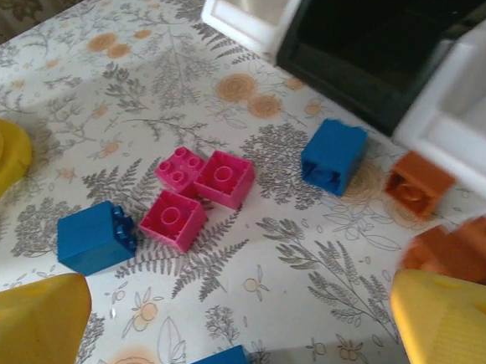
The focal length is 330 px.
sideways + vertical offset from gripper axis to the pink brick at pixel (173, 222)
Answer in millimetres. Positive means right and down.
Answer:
[-44, 60]
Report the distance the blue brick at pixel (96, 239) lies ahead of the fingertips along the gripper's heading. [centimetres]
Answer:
9.8
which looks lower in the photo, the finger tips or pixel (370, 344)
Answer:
pixel (370, 344)
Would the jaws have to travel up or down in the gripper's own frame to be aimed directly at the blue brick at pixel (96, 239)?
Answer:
down
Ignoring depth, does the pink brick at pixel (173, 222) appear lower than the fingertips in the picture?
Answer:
no
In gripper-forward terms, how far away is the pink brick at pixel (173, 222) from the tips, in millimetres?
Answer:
118
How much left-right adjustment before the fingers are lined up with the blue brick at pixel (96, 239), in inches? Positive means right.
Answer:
-3.5
